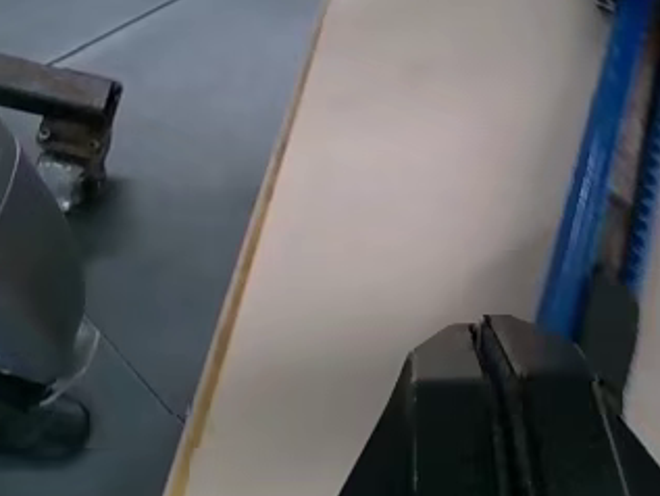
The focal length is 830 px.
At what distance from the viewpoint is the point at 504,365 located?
0.257 feet

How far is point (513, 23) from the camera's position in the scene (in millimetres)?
130

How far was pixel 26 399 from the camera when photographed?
2.082 feet

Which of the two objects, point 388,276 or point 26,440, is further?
point 26,440

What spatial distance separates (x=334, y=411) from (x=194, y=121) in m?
0.850

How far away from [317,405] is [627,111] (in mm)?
63

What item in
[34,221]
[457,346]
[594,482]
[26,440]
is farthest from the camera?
[26,440]

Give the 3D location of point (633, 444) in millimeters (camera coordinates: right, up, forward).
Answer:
(26, -17, 69)

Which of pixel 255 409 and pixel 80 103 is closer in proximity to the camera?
pixel 255 409

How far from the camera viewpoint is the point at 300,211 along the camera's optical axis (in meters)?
0.113

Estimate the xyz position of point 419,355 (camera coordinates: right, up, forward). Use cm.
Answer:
(1.0, -1.2, 8.8)

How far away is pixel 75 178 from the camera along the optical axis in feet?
2.622

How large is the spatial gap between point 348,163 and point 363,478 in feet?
0.182

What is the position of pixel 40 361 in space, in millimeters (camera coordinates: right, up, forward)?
(-156, -62, 470)

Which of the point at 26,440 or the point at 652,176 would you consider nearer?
the point at 652,176

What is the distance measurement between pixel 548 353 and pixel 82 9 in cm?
96.6

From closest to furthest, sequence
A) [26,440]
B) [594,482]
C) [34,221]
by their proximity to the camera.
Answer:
[594,482]
[34,221]
[26,440]

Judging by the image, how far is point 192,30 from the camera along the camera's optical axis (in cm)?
96.9

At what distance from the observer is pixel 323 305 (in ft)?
0.354

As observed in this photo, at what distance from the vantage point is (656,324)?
112 millimetres

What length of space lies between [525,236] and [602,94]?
0.084 feet

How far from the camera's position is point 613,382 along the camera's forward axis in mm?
103

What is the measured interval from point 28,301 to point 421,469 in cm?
36.7
